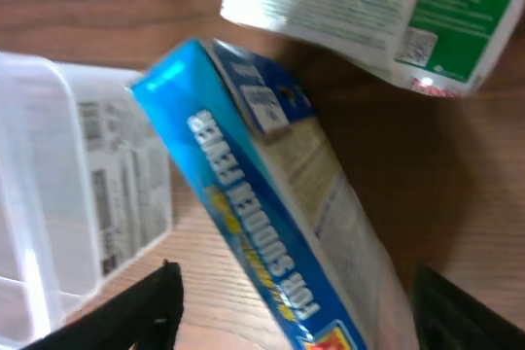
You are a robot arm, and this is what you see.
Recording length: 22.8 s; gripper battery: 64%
<question>To get the tool pointing straight at the packet @ (397, 30), which way do I go and by how much? Use centimetres.</question>
<answer>right by 4.8 cm, up by 7.1 cm</answer>
<question>How far ahead, along the approach direction, is the packet @ (397, 30) from the gripper fingers? Use centimetres.</question>
<answer>approx. 9.6 cm</answer>
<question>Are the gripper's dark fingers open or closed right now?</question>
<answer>Open, fingers apart</answer>
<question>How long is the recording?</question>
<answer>22.8 s</answer>
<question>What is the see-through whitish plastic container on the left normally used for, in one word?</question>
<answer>Storage</answer>
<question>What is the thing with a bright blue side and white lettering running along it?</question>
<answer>It is a product box with printed writing on its side.</answer>
